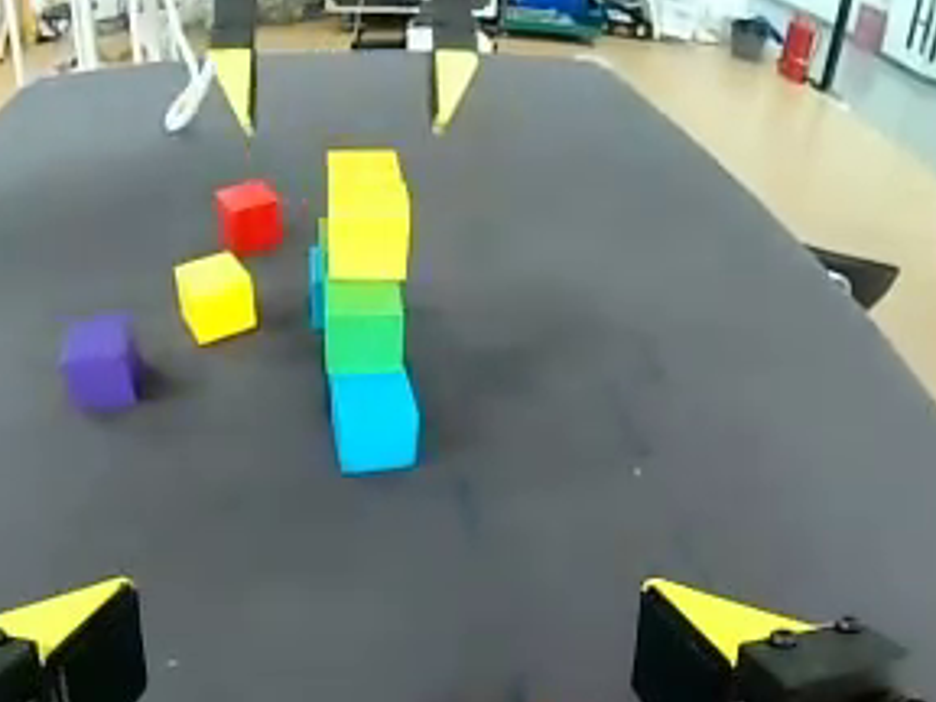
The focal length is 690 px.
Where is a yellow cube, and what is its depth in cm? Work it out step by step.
Pixel: (216, 290)
Endpoints: (205, 257), (227, 335)
Size in pixels = √((227 − 205)² + (335 − 257)²) = 81 px
Real size ≈ 4.0 cm
Distance from the camera = focal length × real size / size in pixels = 690 × 4.0 / 81 = 34.1 cm
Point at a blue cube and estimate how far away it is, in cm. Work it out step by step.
Pixel: (375, 414)
Endpoints: (372, 376), (379, 470)
Size in pixels = √((379 − 372)² + (470 − 376)²) = 94 px
Real size ≈ 3.7 cm
Distance from the camera = focal length × real size / size in pixels = 690 × 3.7 / 94 = 27.2 cm
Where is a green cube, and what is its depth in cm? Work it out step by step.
Pixel: (362, 310)
Endpoints: (364, 284), (364, 372)
Size in pixels = 372 − 284 = 88 px
Real size ≈ 3.4 cm
Distance from the camera = focal length × real size / size in pixels = 690 × 3.4 / 88 = 26.7 cm
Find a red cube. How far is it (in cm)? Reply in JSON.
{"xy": [251, 212], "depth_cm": 38.0}
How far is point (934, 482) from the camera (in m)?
0.273
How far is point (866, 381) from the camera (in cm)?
33.2
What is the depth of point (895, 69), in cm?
329.3
